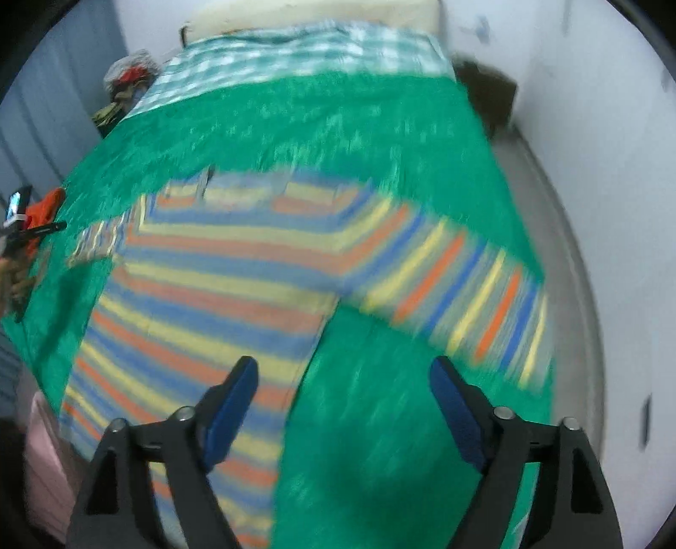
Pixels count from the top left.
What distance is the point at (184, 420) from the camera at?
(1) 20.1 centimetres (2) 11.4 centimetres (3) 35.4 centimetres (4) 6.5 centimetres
(4)
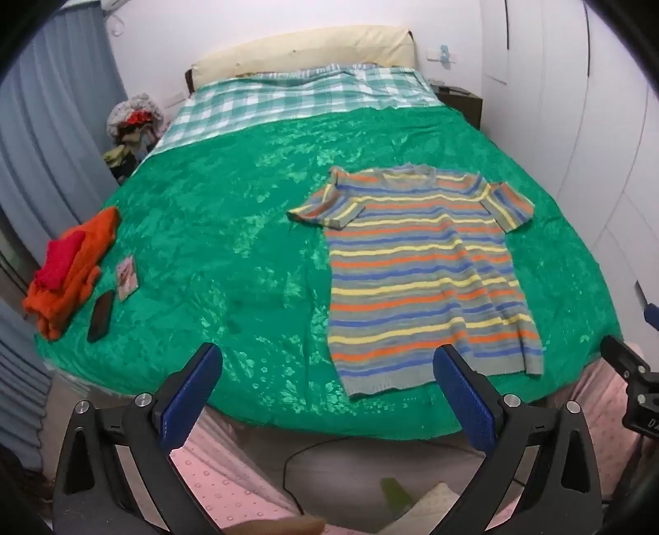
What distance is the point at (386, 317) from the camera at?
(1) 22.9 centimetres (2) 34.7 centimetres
(2)
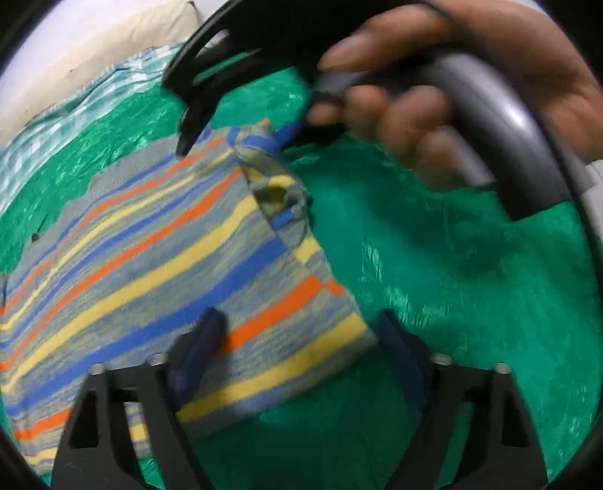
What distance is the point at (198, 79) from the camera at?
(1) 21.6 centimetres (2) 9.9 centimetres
(2)
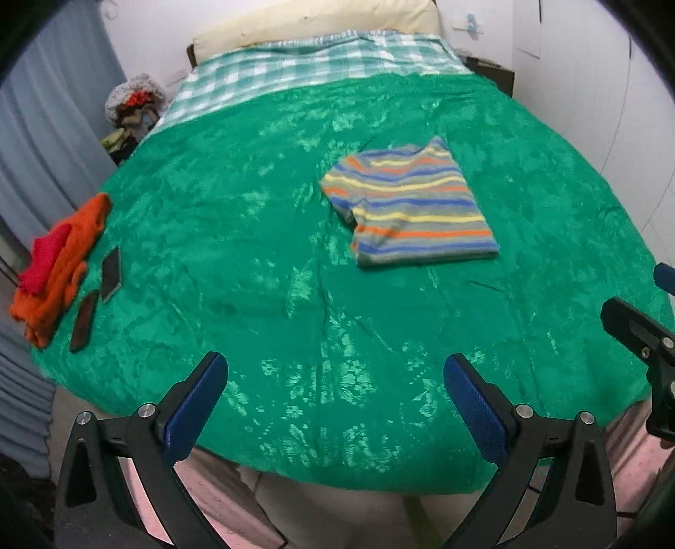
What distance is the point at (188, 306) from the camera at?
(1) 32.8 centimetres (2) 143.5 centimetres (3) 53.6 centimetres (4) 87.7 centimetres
(1)
